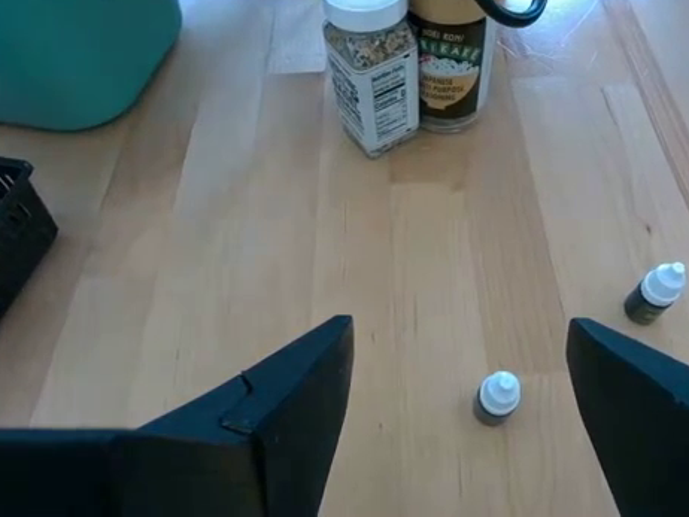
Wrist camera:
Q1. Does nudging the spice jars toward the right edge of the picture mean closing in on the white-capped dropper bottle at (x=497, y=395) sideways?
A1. yes

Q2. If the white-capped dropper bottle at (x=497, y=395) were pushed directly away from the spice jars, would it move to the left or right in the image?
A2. right

